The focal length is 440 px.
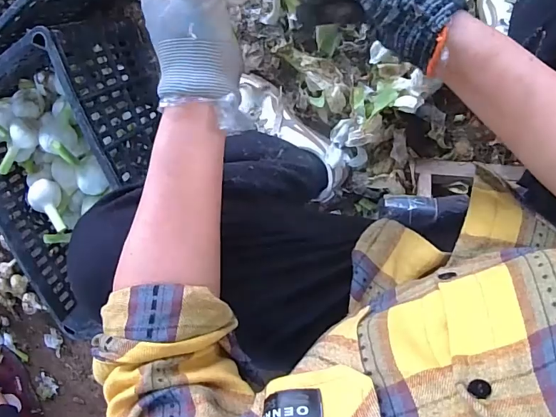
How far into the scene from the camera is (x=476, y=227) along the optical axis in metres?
0.323

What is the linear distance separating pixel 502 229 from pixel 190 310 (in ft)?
0.787

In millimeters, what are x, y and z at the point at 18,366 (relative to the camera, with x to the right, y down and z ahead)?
(-845, 543, 1187)

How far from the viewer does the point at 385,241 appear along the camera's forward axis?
38.3cm

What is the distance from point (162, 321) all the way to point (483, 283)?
198 millimetres

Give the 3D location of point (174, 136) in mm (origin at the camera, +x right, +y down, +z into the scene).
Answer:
(-66, -44, 272)

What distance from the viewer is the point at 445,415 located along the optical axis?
7.61 inches

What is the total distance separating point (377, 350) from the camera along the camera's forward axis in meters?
0.244

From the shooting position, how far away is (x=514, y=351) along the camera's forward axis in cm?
19.5

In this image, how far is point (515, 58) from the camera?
23.5cm

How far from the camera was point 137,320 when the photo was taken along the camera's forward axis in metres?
0.271

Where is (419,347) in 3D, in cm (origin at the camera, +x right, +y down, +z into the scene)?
(7.7, 8.1, 23.3)

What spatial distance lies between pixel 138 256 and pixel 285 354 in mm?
157

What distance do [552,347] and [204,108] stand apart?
24.5 centimetres

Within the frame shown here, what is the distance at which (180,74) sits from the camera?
25.8 cm

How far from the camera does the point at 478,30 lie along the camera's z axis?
0.788 ft
